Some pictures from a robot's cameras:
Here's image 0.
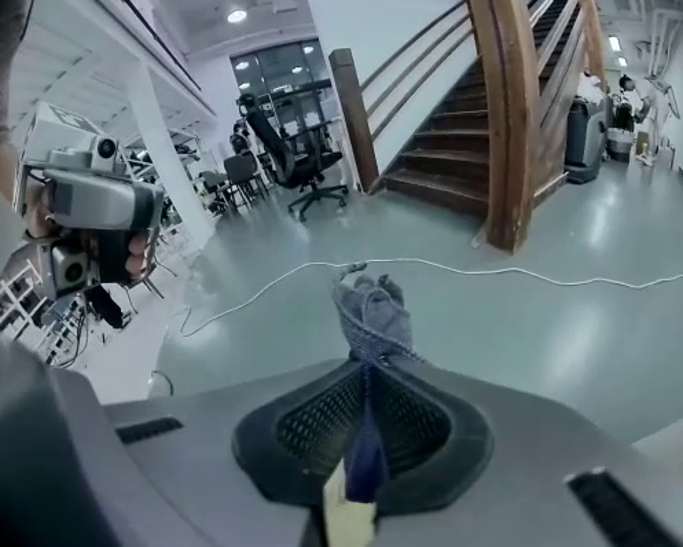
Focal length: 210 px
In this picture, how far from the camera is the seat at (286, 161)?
From the viewpoint of this photo, the seat at (286, 161) is 4.9 ft away.
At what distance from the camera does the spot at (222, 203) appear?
The range from the camera to the spot at (222, 203) is 11.3 ft.
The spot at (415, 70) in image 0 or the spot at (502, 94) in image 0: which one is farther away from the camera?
When the spot at (415, 70) in image 0 and the spot at (502, 94) in image 0 are compared by camera distance, the farther is the spot at (415, 70) in image 0.
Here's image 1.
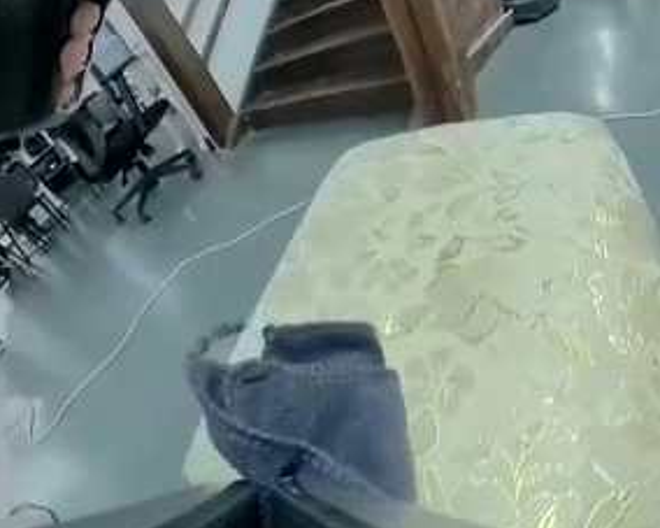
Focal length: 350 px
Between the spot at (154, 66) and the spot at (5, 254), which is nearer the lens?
Of the two, the spot at (5, 254) and the spot at (154, 66), the one nearest the camera is the spot at (154, 66).
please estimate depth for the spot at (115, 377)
The spot at (115, 377) has a depth from the camera of 3.0 ft.
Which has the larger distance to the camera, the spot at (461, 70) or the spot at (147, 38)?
Of the spot at (461, 70) and the spot at (147, 38), the one farther from the camera is the spot at (147, 38).
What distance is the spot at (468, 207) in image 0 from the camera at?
Along the camera's viewing axis, the spot at (468, 207) in image 0 is 3.4 ft out.
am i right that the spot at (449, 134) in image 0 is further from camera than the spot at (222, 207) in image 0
no
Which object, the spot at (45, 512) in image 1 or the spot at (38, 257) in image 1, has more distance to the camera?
In terms of distance to the camera, between the spot at (45, 512) in image 1 and the spot at (38, 257) in image 1 the larger belongs to the spot at (38, 257) in image 1.
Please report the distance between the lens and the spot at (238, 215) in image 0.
The spot at (238, 215) in image 0 appears at a camera distance of 9.4 ft.
